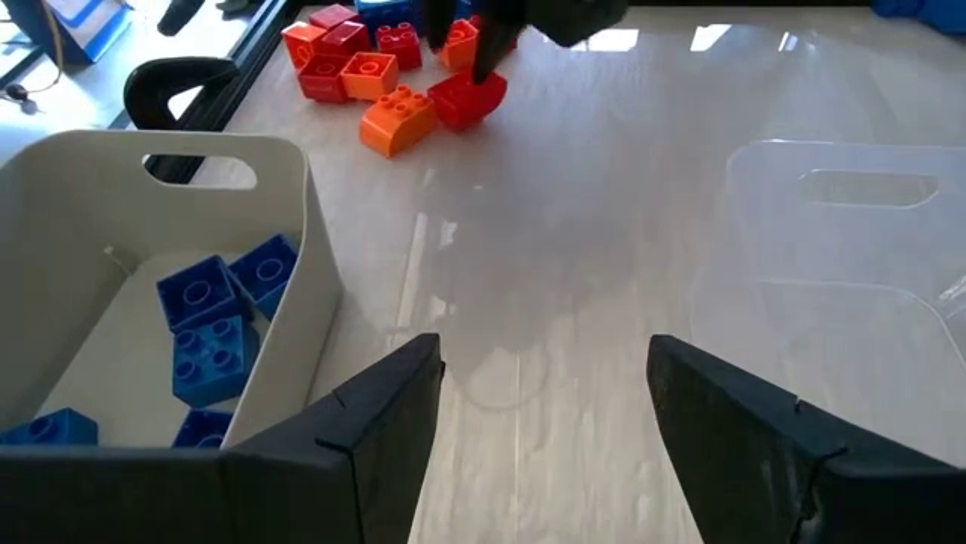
### If the arm picks up the red block at x=468, y=100 and sets it down on the small blue brick at x=216, y=348, is its sideways motion in the image leftward?
yes

### If the image is covered over from the bottom upward, is the small blue brick at x=216, y=348 hidden before the orange brick at x=397, y=123?
yes

### Sweeping sideways from the photo's centre, which direction gets you to the small blue brick at x=216, y=348 before you hit the edge, left or right?
left

### A scanner reads this picture one horizontal line at a time, beginning with the top line. Which of the small blue brick at x=216, y=348 or the orange brick at x=397, y=123 does it reach first?
the orange brick

